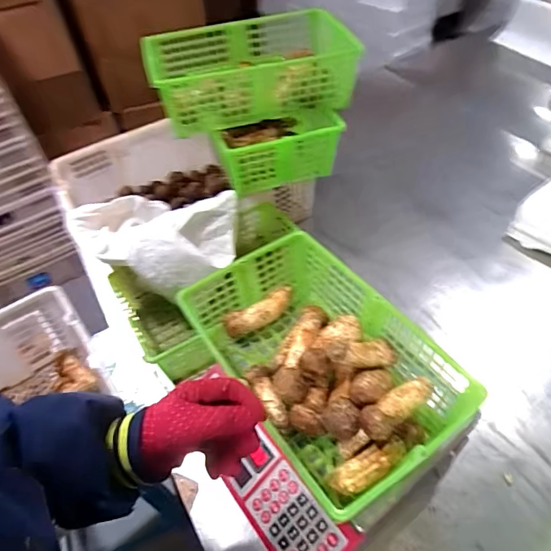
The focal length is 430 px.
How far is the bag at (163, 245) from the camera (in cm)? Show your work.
Opposite edges: (74, 227), (236, 218)
Real size ≈ 29.4 cm
Size in pixels = √((236 - 74)² + (227 - 218)²) = 162 px
Distance from the camera = focal length · real size / size in pixels = 430 · 29.4 / 162 = 78.0 cm
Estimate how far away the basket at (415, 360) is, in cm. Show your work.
Opposite edges: (246, 255), (415, 468)
Real size ≈ 35.6 cm
Size in pixels = √((415 - 246)² + (468 - 255)²) = 272 px
Distance from the camera = focal length · real size / size in pixels = 430 · 35.6 / 272 = 56.3 cm
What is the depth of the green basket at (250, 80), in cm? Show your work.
Opposite edges: (149, 84), (363, 48)
Real size ≈ 40.7 cm
Size in pixels = √((363 - 149)² + (84 - 48)²) = 217 px
Distance from the camera = focal length · real size / size in pixels = 430 · 40.7 / 217 = 80.6 cm
